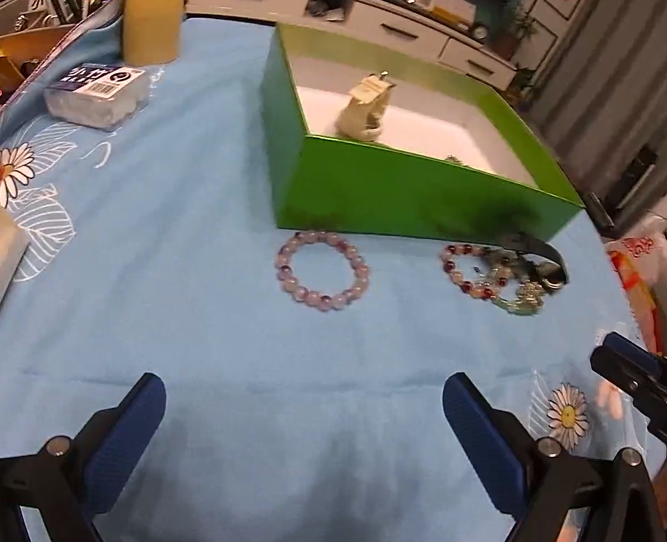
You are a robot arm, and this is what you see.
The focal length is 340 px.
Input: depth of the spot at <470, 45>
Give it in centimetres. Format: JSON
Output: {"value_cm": 161.3}
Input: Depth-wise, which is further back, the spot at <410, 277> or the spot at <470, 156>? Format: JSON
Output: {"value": "spot at <470, 156>"}
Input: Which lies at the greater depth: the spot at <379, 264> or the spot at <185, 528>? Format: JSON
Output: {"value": "spot at <379, 264>"}
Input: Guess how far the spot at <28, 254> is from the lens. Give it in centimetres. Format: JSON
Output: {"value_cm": 13.9}
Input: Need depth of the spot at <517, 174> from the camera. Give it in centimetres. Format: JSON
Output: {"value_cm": 33.2}
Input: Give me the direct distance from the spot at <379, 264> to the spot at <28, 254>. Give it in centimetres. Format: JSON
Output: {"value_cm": 22.4}
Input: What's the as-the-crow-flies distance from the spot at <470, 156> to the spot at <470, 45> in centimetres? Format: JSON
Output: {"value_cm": 188.6}
